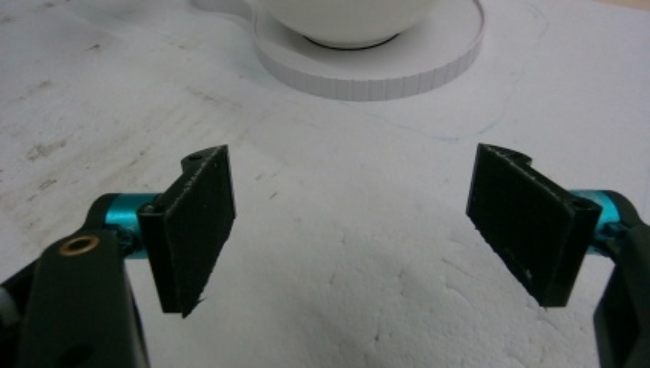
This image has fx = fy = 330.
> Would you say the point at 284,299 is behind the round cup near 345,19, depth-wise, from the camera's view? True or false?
False
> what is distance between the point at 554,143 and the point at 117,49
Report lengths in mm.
They're about 309 millimeters apart.
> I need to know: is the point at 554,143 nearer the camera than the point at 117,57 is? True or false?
True
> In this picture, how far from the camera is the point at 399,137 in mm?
The camera is 183 millimeters from the point at 399,137.
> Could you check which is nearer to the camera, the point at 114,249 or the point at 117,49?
I'd say the point at 114,249.
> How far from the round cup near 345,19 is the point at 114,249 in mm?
About 163 millimeters, straight-line.
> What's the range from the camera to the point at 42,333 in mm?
49 millimeters.
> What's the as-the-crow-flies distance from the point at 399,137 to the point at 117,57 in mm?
Roughly 223 millimeters.
